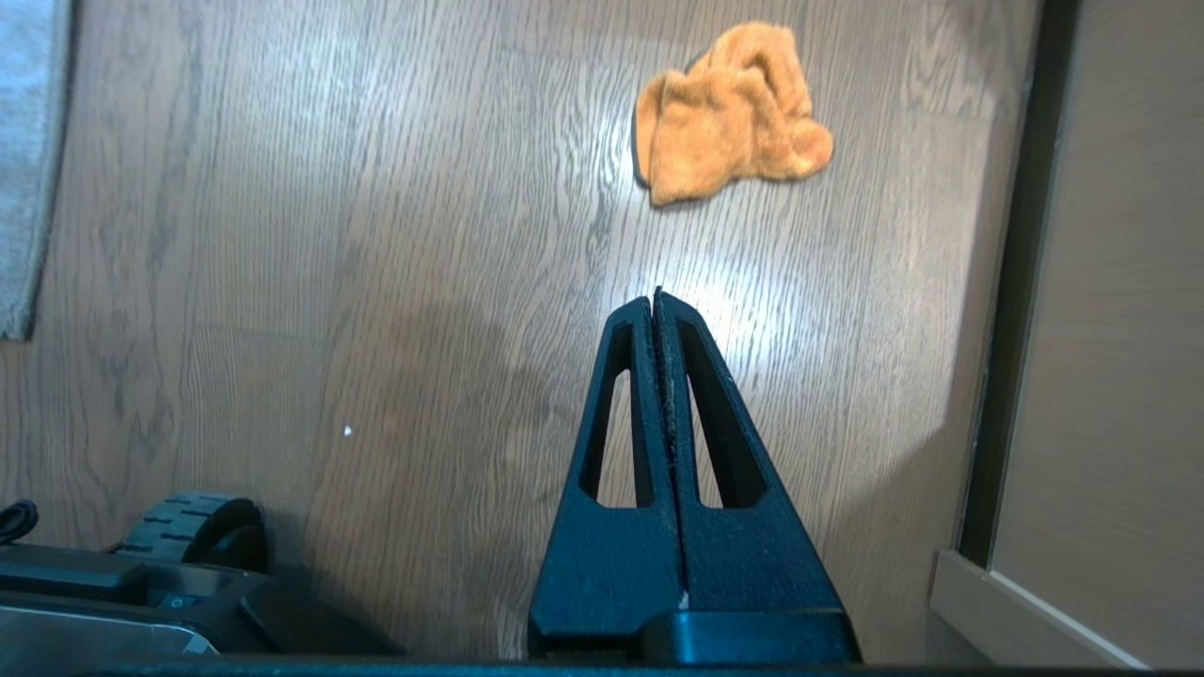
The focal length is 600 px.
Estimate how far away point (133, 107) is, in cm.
57.3
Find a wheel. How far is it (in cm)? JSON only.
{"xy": [202, 527], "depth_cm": 47.5}
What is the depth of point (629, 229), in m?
0.578
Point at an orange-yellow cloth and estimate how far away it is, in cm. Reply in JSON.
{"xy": [725, 125], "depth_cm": 53.8}
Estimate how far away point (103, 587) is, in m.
0.360
